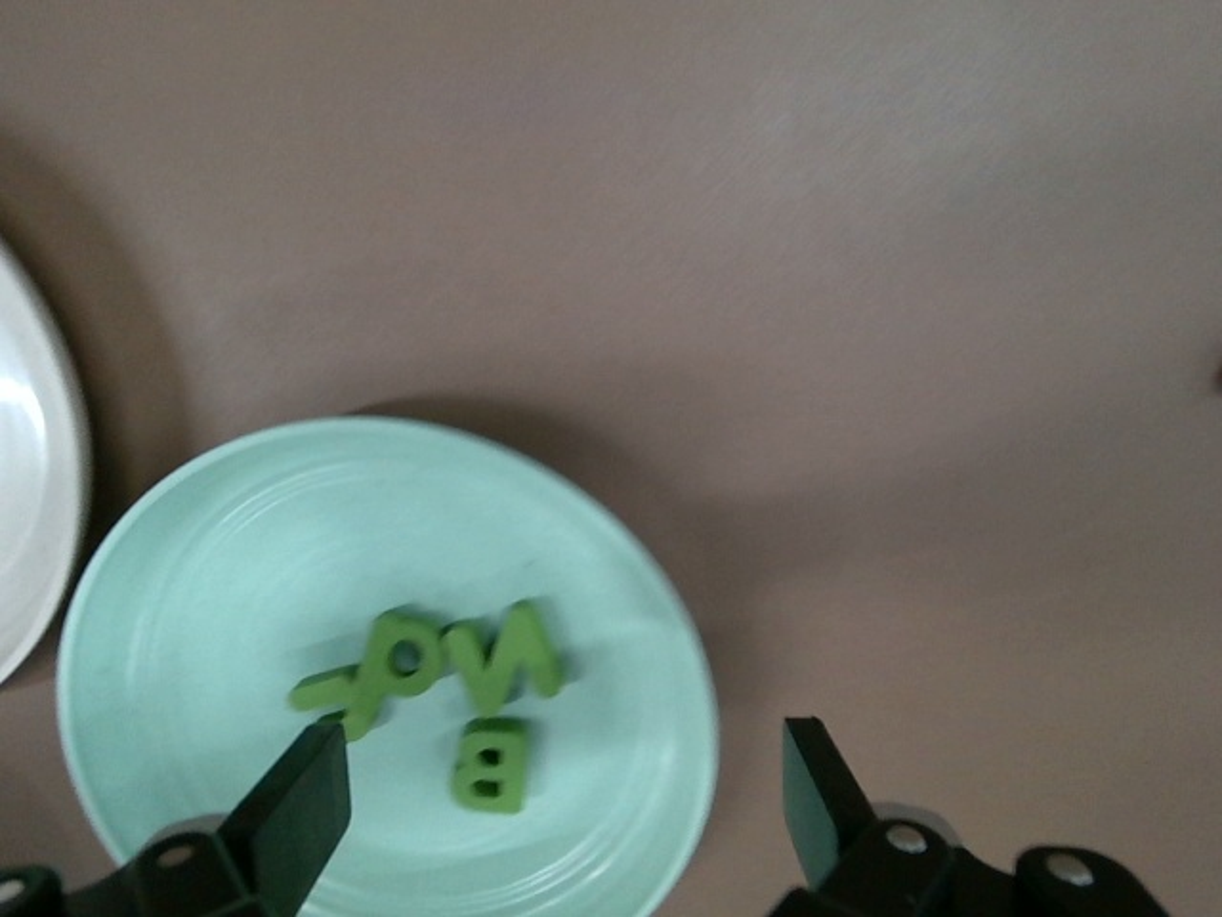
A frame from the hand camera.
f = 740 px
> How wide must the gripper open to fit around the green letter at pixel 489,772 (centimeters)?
approximately 2.2 cm
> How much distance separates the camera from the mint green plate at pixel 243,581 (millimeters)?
approximately 232 mm
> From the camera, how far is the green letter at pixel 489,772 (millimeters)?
approximately 237 mm
